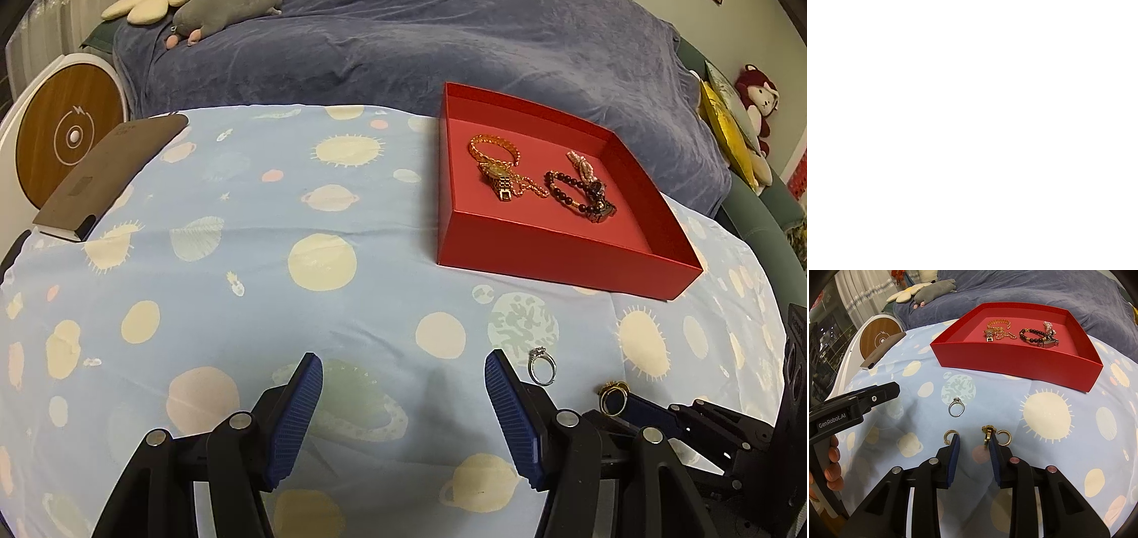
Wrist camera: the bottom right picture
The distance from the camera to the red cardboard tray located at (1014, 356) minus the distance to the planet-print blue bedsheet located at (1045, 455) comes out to 3.4cm.
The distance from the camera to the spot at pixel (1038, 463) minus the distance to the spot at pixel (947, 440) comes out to -3.5cm.
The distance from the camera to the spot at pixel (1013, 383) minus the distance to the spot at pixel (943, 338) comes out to -3.6cm.
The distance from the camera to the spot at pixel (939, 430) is 14.4cm.
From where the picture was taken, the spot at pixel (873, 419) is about 18.2cm away.
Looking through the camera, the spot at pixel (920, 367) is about 22.7cm away.
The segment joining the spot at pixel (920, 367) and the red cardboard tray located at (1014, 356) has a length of 17.9cm.
